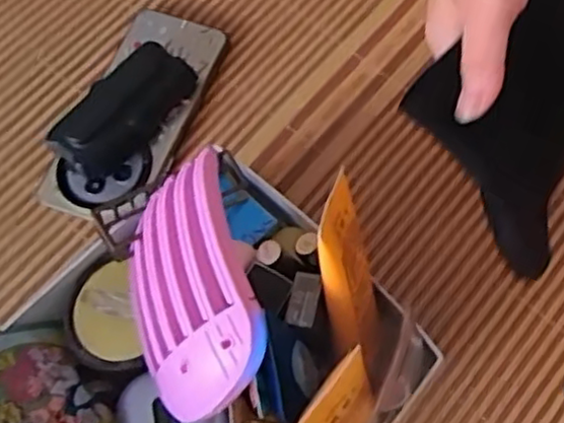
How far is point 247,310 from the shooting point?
36.7 centimetres

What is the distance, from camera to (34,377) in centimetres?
44.8

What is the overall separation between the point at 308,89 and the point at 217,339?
0.798ft

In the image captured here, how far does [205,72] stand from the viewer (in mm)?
559

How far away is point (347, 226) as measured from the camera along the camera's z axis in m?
0.382

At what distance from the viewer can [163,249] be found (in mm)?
409

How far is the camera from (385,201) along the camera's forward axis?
0.501m

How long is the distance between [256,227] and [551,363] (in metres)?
0.218

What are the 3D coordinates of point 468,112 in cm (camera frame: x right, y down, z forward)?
(8.6, -4.6, 30.3)

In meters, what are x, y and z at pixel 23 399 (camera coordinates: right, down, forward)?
(-0.135, 0.102, 0.435)

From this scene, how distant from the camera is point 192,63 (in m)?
0.561

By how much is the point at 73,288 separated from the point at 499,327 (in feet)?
0.905

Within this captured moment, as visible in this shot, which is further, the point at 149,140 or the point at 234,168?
the point at 149,140

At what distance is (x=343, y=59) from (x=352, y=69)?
12 millimetres

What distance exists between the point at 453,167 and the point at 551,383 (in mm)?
166

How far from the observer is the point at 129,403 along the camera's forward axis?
43.8cm

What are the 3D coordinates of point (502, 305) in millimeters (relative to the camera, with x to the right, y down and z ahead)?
(153, 66, 458)

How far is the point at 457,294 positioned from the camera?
0.468 metres

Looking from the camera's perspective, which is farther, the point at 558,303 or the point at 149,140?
the point at 149,140
